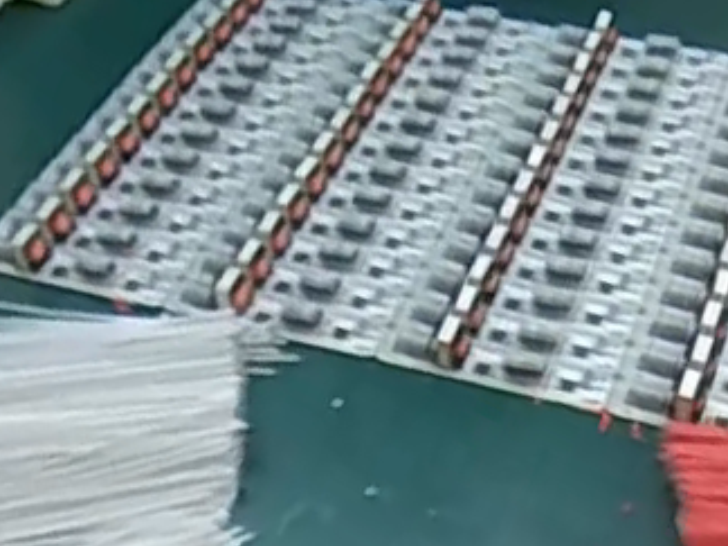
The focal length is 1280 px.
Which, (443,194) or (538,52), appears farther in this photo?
(538,52)

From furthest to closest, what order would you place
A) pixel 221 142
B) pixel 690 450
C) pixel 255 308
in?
pixel 221 142 → pixel 255 308 → pixel 690 450

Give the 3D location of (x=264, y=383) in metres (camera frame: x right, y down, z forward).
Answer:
(-0.030, 0.034, 0.396)

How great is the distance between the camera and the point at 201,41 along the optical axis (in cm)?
50.4

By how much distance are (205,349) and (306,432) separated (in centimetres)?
4.3

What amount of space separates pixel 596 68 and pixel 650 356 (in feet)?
0.466

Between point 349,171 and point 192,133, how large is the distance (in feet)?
0.199

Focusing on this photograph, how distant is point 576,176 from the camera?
17.63 inches

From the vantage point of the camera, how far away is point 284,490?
0.367 m

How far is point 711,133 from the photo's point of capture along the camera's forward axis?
1.509 ft

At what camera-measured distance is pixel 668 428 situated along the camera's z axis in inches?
14.34

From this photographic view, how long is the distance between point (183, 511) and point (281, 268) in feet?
0.305

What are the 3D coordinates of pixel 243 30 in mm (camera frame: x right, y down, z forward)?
(-46, -94, 512)

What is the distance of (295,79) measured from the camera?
49.7cm

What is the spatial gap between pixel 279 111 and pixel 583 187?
118 millimetres

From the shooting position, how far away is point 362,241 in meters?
0.431

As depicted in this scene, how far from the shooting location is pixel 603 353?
1.281 feet

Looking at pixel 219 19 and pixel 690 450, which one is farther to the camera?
pixel 219 19

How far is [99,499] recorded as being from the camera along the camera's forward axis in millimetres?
369

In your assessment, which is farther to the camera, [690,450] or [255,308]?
[255,308]

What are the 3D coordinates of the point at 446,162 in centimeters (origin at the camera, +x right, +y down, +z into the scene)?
(2.9, -3.9, 46.0)

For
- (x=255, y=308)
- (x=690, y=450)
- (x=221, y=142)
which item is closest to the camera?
(x=690, y=450)

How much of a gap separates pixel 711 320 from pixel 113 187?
0.683ft
